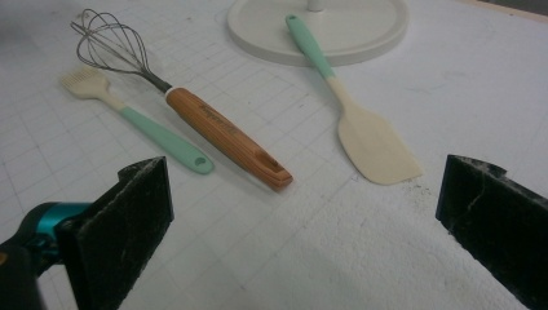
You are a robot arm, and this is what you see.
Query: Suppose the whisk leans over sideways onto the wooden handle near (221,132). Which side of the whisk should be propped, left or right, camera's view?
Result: right
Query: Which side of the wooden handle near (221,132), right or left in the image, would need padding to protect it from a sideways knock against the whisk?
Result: left
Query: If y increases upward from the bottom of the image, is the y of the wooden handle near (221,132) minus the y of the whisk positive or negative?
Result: negative
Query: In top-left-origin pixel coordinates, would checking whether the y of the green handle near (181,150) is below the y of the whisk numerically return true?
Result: no
